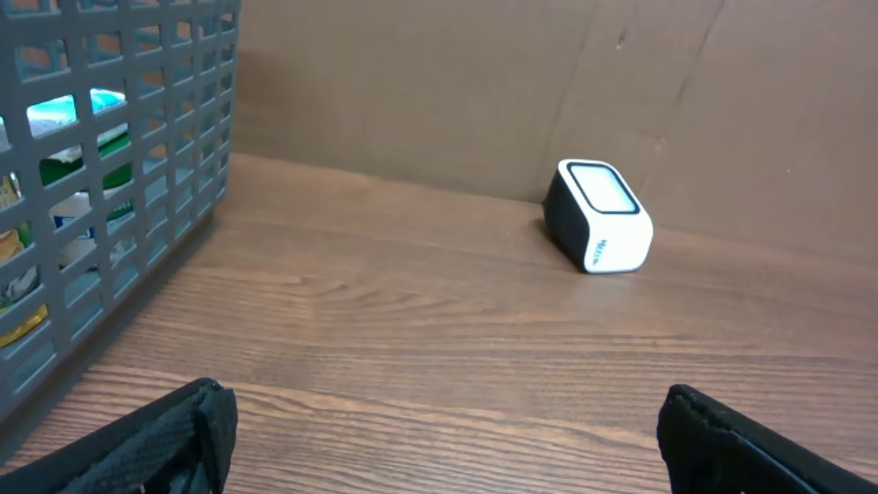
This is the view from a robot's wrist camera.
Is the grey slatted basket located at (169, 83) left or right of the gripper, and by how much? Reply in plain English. I need to move sideways to line up with the grey slatted basket located at (169, 83), and the move is 167 mm left.
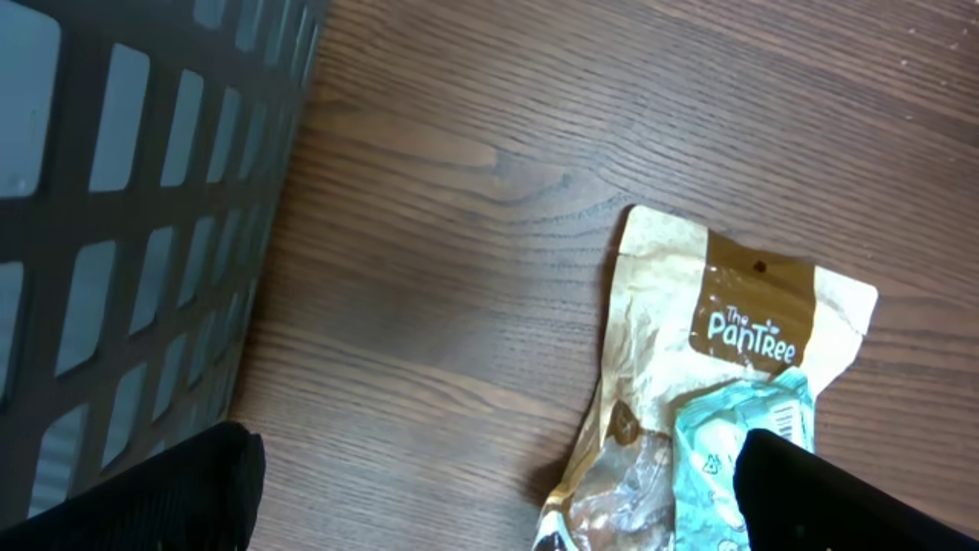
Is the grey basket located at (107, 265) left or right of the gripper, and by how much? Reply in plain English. I need to move sideways to line up with the grey basket located at (107, 265), and the move is 85 mm left.
